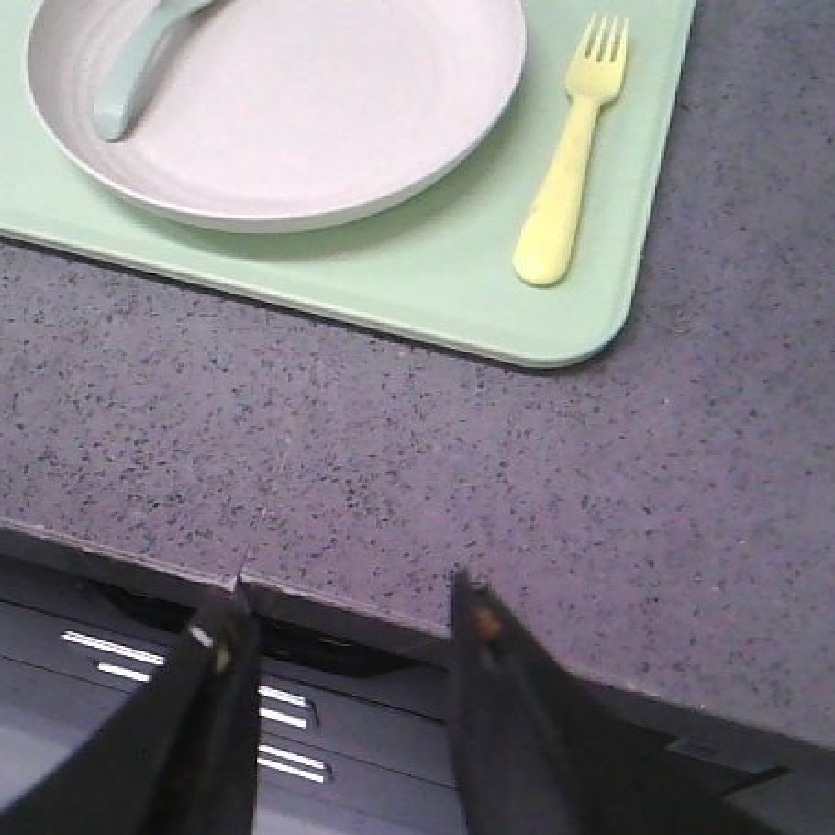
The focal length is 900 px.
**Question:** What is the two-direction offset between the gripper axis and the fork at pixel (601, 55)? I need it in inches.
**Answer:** right: 4.8, up: 3.2

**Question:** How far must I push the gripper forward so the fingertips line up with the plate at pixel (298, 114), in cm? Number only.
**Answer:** 34.5

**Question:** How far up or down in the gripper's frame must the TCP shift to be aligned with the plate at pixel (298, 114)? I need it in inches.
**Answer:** up: 2.2

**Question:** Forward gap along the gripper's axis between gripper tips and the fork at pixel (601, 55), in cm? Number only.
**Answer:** 37.1

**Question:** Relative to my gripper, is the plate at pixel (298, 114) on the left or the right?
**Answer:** left

